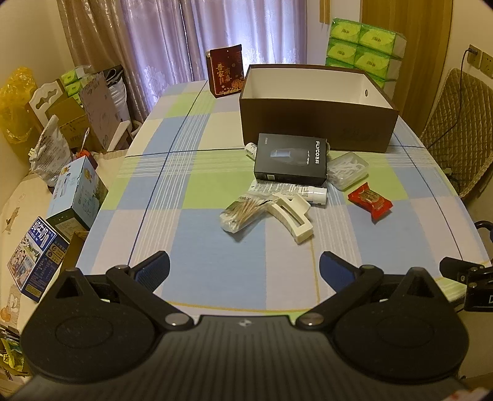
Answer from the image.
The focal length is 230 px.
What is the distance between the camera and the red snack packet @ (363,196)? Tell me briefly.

The red snack packet @ (363,196) has a depth from the camera of 363 mm.

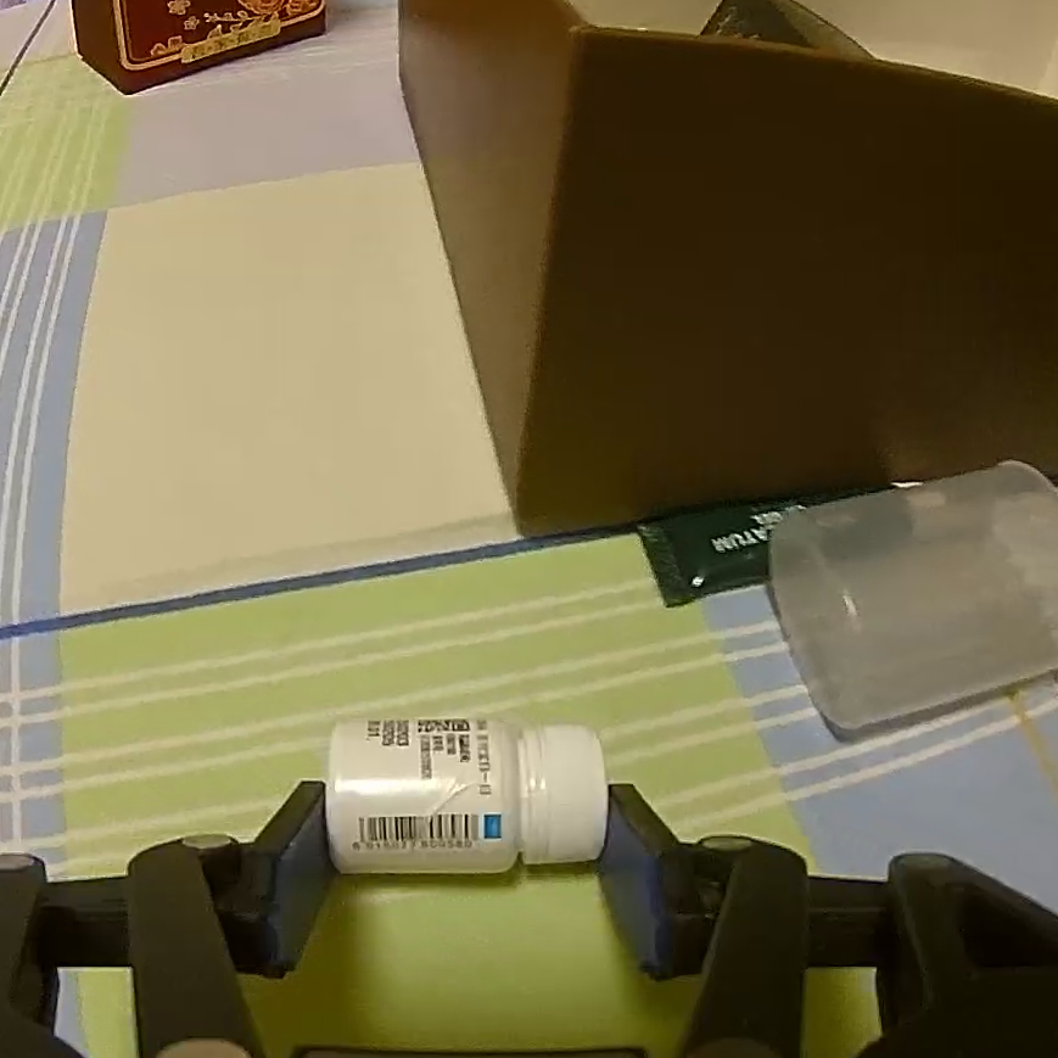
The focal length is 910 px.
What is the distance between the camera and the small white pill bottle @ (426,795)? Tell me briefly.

The small white pill bottle @ (426,795) has a depth from the camera of 143 mm.

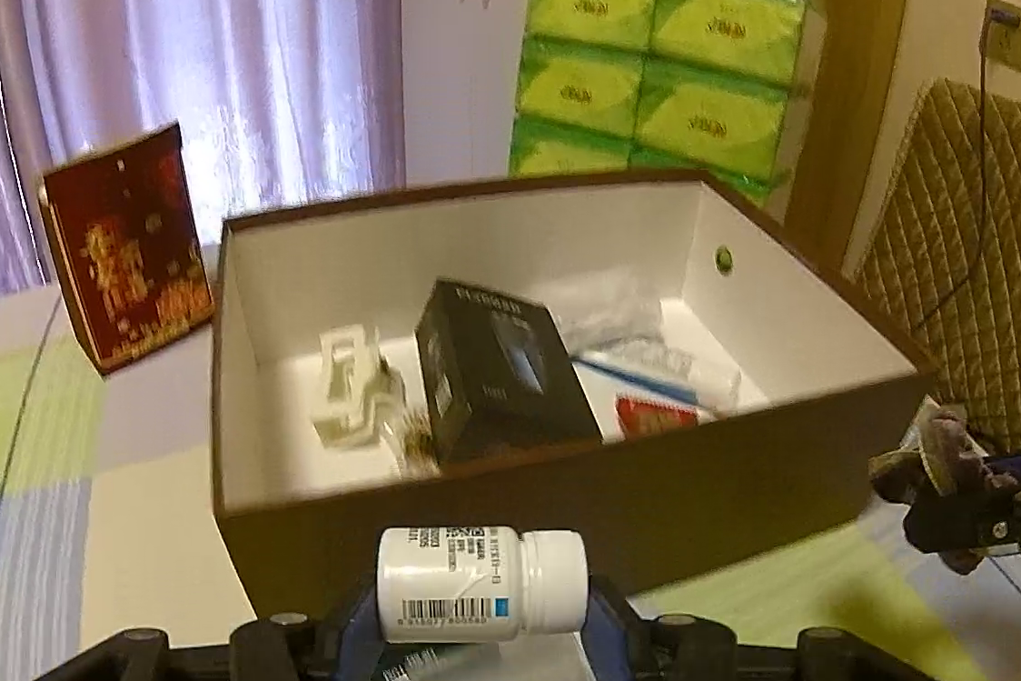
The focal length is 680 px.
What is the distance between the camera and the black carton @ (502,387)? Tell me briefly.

The black carton @ (502,387) has a depth from the camera of 357 mm.

